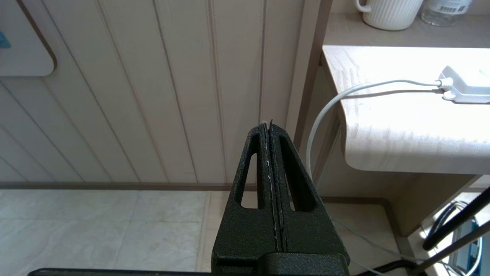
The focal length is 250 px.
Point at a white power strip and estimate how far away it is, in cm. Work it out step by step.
Pixel: (468, 91)
Edge pixels: (464, 65), (464, 102)
Span in the image = 102 - 65 = 37 px
Real span ≈ 4.7 cm
Depth = focal length · real span / span in the image = 250 · 4.7 / 37 = 31.8 cm
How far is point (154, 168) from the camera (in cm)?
92.4
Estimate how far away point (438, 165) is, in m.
0.300
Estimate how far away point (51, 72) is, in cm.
63.1
